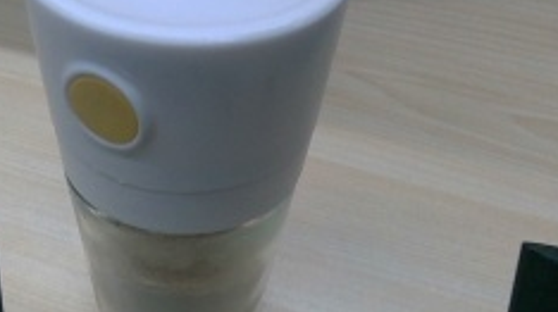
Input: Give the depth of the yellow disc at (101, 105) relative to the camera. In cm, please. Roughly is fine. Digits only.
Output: 11
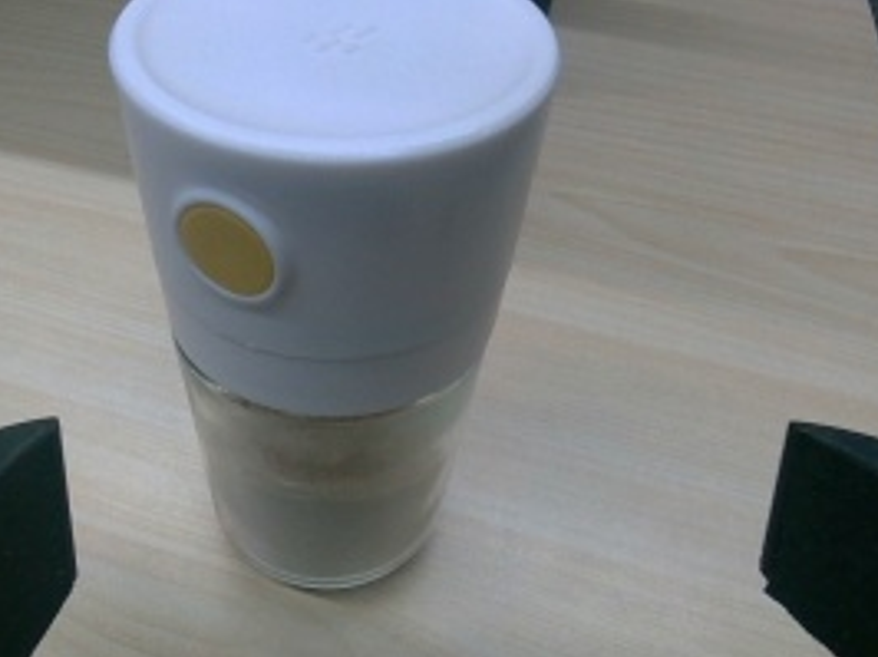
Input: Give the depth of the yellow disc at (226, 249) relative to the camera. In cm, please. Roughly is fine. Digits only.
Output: 11
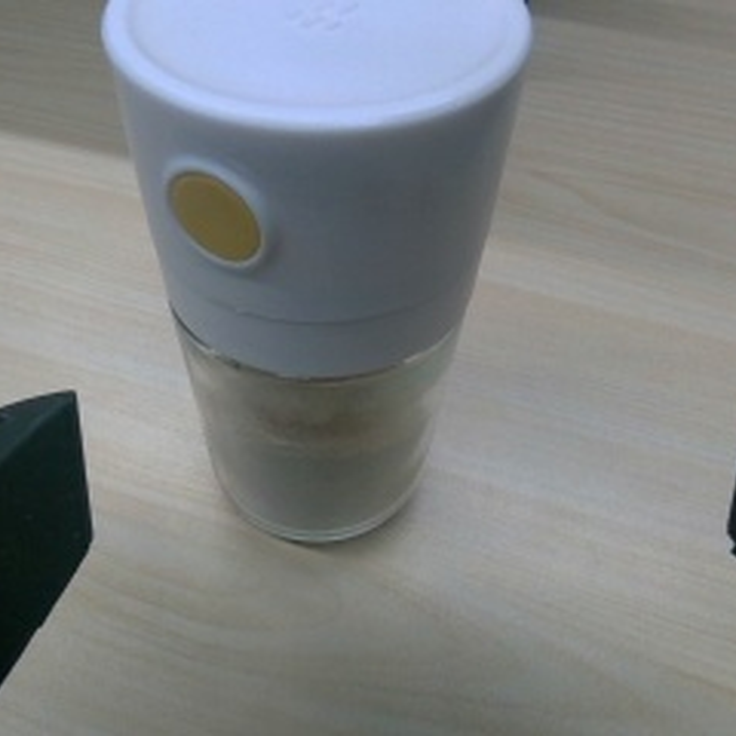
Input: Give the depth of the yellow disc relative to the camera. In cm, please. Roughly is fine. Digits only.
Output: 11
